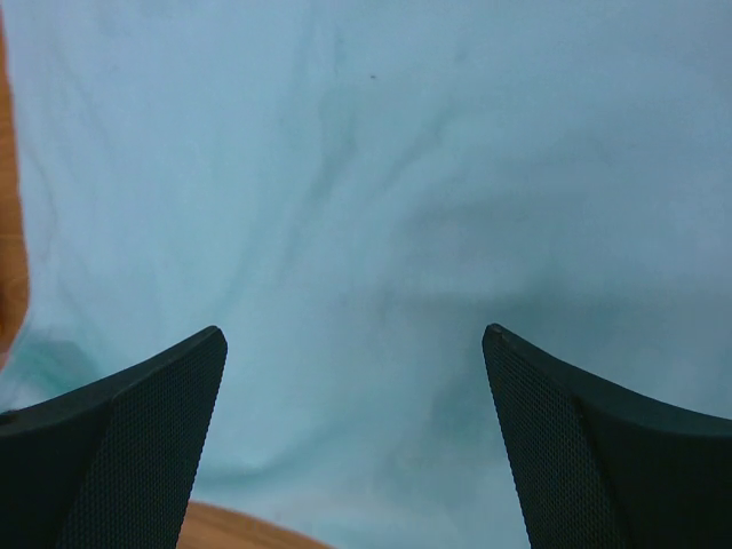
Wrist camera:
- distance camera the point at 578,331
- 18.4 centimetres.
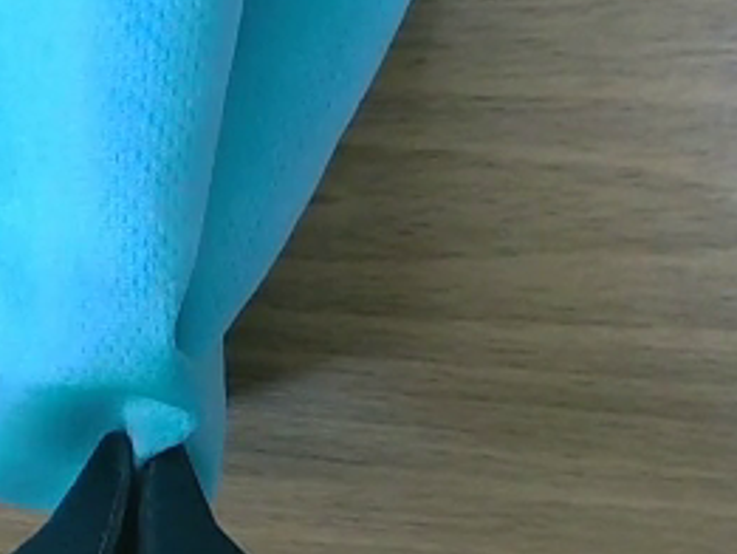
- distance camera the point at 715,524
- 18.7 centimetres.
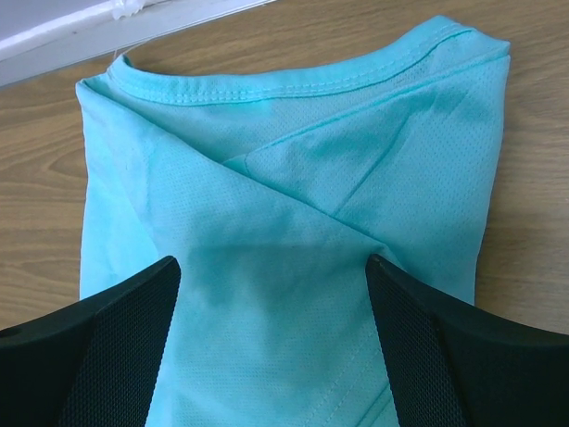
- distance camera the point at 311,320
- 15.1 centimetres.
